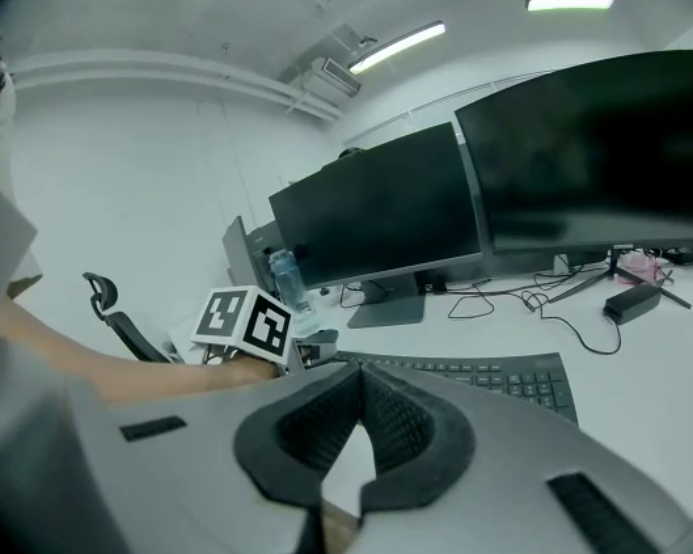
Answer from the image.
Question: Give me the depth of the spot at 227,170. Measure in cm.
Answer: The camera is 168.3 centimetres from the spot at 227,170.

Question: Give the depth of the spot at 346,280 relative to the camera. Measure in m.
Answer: 0.569 metres, roughly.

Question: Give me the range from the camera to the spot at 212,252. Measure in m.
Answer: The spot at 212,252 sits about 1.556 metres away.

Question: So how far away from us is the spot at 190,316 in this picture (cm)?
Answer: Maybe 134.7 centimetres.

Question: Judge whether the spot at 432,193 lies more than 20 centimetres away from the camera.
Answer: Yes

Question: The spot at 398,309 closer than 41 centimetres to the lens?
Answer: No

